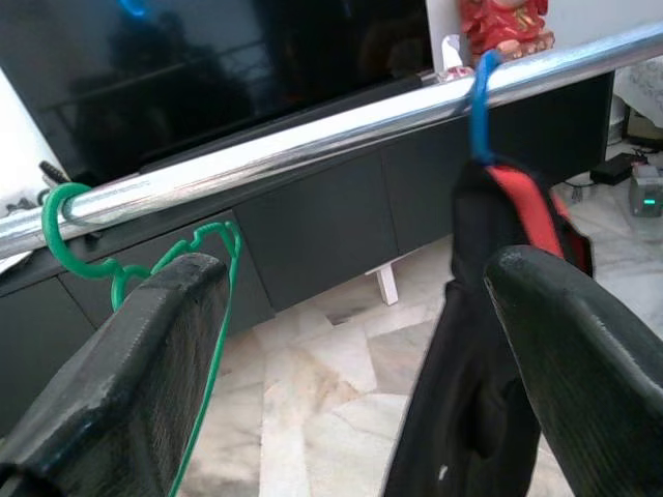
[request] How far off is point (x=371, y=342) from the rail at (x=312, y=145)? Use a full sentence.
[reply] As the crow flies, the rail at (x=312, y=145) to point (x=371, y=342) is 102.5 cm.
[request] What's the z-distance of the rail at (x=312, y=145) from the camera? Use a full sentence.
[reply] The estimated depth of the rail at (x=312, y=145) from the camera is 23.5 cm.
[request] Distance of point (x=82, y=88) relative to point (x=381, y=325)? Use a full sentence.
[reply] A string stretched from point (x=381, y=325) to point (x=82, y=88) would measure 96.1 cm.
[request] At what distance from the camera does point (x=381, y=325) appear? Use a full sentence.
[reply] Seen from the camera, point (x=381, y=325) lies at a depth of 124.6 cm.
